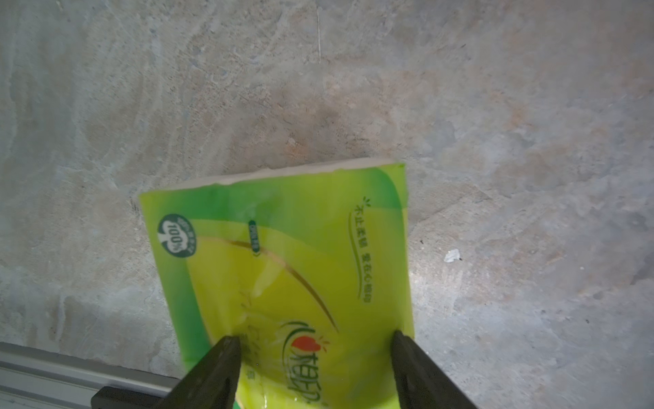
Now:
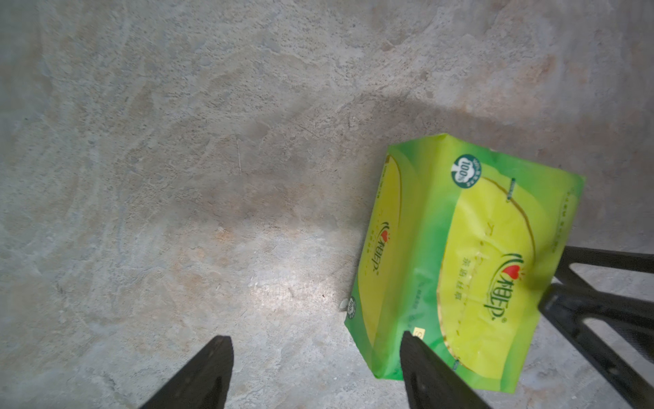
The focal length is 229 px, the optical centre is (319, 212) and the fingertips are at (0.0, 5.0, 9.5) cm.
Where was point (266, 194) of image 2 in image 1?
[353, 90]
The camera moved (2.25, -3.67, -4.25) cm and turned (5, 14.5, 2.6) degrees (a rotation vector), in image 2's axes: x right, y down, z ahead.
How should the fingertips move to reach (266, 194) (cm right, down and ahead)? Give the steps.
In image 1: (353, 90)
Lens distortion: small
Corrected for the turn = (353, 90) rotated by (-5, -14.5, -2.6) degrees = (290, 115)
Parallax in y = 115 - 194 = -79 px
Pixels from centre = 115 - 212 = -97 px
Depth = (focal length * move down - pixels from centre * move ahead) / parallax = (229 * (-3.67) - (-97) * (-4.25)) / (-79) = (-840.43 - 412.25) / (-79) = -1252.68 / (-79) = 15.9 cm
Right of the camera = (x - centre x) * depth / focal length = (266 - 319) * 15.9 / 229 = -3.7 cm
Down from the camera = (y - centre y) * depth / focal length = (194 - 212) * 15.9 / 229 = -1.2 cm
Offset = (right, down, depth) - fingertips = (-3.7, -1.2, 15.9) - (0.0, 5.0, 9.5) = (-3.7, -6.2, 6.4) cm
Between the fingers? no
